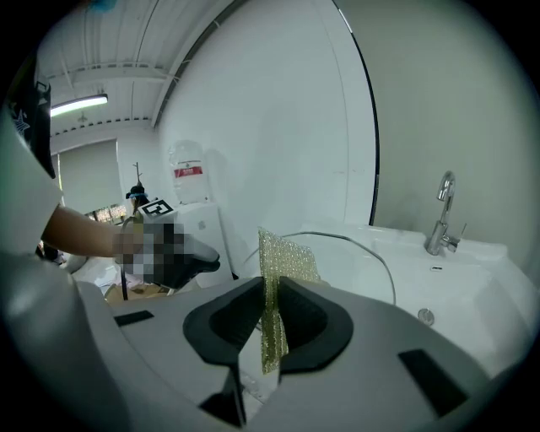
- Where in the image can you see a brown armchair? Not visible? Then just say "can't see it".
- can't see it
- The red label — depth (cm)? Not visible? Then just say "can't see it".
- The distance between the camera and the red label comes out to 78 cm.
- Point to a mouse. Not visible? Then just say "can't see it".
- can't see it
